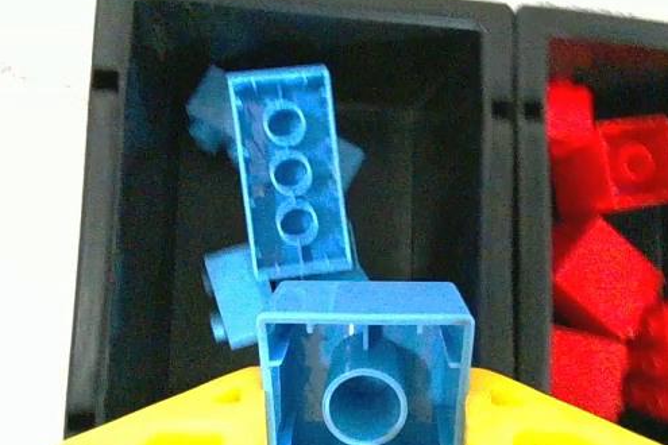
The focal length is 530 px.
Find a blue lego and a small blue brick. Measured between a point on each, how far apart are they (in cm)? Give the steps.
Blue lego: pixel (282, 104), depth ≈ 16.8 cm
Small blue brick: pixel (243, 295), depth ≈ 18.3 cm
Gap across the image ≈ 6.5 cm
Depth gap = 18.3 - 16.8 = 1.5 cm
Distance = √(gap across the image² + depth gap²) = √(6.5² + 1.5²) = 6.7 cm
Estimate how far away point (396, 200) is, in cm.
22.9
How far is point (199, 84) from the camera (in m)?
0.197
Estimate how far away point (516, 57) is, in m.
0.161
